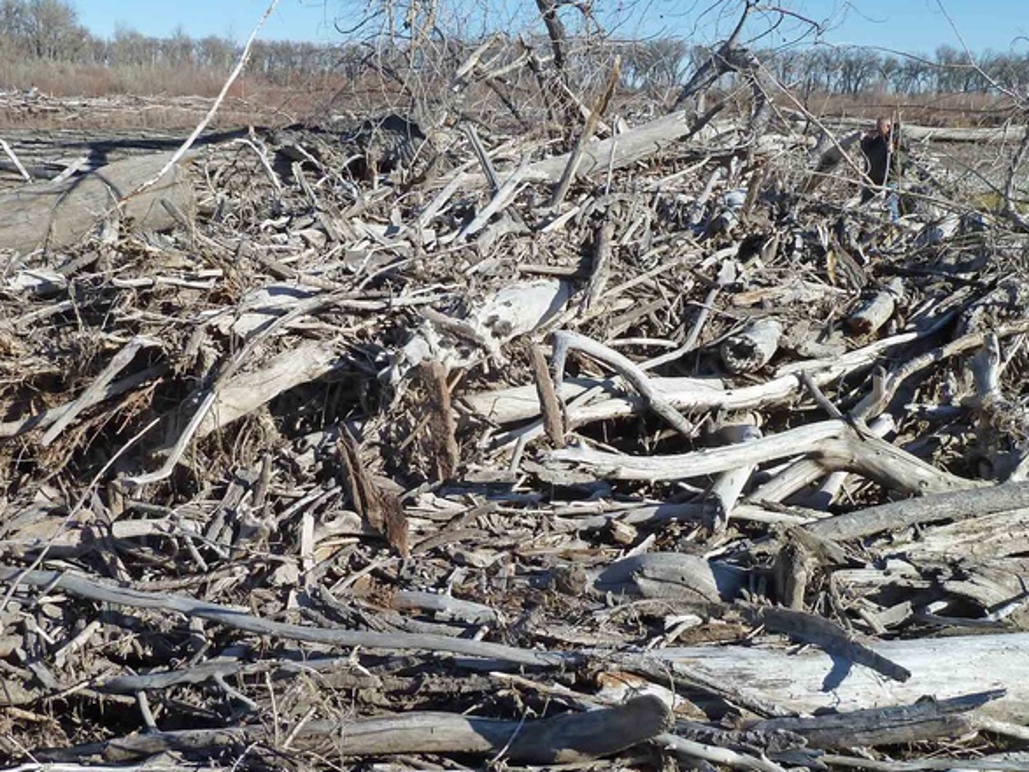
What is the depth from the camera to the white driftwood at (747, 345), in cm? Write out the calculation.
Opposite edges: (722, 365), (783, 326)
Physical size across the view ~ 36.6 cm
Size in the image = sqrt((783 - 722)**2 + (365 - 326)**2) = 72 px
Focal length ~ 1010 px
Distance from the camera = focal length * physical size / size in the image = 1010 * 36.6 / 72 = 513.4 cm
